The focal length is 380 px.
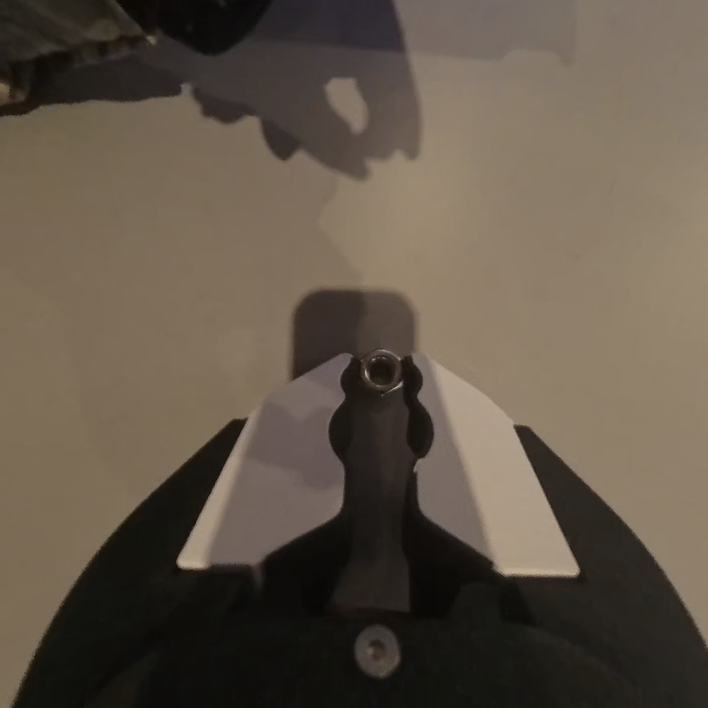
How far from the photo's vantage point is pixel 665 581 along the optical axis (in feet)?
0.181

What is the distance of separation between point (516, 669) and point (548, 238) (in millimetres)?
161

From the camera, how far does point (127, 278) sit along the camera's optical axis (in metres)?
0.162

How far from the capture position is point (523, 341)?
0.150 metres

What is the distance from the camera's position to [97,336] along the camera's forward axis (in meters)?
0.156

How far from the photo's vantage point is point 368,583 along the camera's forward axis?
127 mm

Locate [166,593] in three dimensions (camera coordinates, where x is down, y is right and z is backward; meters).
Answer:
(0.037, -0.028, -0.058)

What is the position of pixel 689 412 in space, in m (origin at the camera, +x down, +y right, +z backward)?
(0.023, 0.133, -0.140)

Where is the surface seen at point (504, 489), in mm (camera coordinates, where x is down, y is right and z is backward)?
(28, 31, -73)

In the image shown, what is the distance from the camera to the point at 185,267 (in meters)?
0.163

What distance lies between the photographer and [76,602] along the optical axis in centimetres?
5.7

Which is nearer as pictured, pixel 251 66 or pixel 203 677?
pixel 203 677

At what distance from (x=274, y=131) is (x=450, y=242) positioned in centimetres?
9.2

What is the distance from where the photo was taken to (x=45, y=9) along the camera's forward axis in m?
0.146

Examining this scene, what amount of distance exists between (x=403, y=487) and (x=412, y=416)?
0.046 metres

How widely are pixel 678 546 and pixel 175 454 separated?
0.187 metres

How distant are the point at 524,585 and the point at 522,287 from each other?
126mm

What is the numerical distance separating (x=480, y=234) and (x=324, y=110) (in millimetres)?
90

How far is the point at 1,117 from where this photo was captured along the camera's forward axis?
7.26 inches
